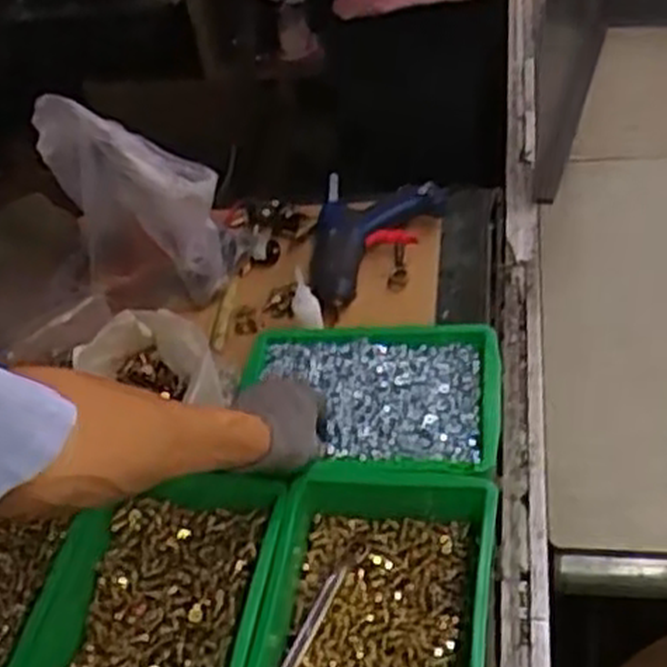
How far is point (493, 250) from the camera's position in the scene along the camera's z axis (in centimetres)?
114.5

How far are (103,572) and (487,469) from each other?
345mm

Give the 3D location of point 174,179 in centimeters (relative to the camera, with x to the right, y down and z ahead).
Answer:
(-16.5, -16.0, 96.5)

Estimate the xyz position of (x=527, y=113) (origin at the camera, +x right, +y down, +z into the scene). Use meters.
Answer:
(0.269, -0.306, 1.304)

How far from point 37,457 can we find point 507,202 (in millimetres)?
877

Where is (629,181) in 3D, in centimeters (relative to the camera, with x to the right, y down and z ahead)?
(39.4, -20.2, 125.1)

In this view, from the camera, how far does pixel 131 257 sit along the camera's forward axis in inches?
42.96

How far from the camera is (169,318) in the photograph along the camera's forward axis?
2.758 ft

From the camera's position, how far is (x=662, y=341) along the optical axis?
1.124 metres

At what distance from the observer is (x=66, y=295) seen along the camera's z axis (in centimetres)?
111.9

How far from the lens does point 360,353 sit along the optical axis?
923 mm

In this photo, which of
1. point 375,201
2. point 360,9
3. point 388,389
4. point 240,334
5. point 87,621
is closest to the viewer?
point 87,621

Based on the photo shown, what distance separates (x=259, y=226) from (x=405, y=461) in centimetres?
43.2

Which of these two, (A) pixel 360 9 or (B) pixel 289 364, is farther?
(A) pixel 360 9

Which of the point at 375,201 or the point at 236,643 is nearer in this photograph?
the point at 236,643

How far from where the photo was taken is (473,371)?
2.935 ft

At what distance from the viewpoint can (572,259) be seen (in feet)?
4.233

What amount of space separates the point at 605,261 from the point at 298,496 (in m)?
0.645

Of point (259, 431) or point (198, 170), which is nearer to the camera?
point (259, 431)

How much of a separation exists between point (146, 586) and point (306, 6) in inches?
63.52

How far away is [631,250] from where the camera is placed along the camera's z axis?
1247 mm

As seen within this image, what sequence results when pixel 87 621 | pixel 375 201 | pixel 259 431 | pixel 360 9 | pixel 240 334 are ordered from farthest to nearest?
pixel 360 9 → pixel 375 201 → pixel 240 334 → pixel 87 621 → pixel 259 431

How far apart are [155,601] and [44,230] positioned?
51.9 centimetres
